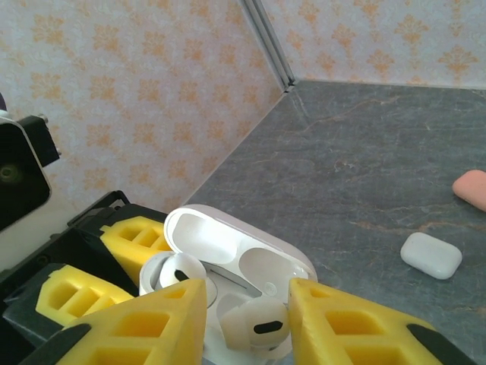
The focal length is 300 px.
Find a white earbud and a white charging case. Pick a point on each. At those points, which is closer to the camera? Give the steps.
White earbud: pixel (257, 325), depth ≈ 9.2 cm
White charging case: pixel (250, 264), depth ≈ 11.5 cm
Depths: 9.2 < 11.5
Closer to the camera: white earbud
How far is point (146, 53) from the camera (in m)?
0.625
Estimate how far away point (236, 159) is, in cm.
70.5
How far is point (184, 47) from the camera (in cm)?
67.0
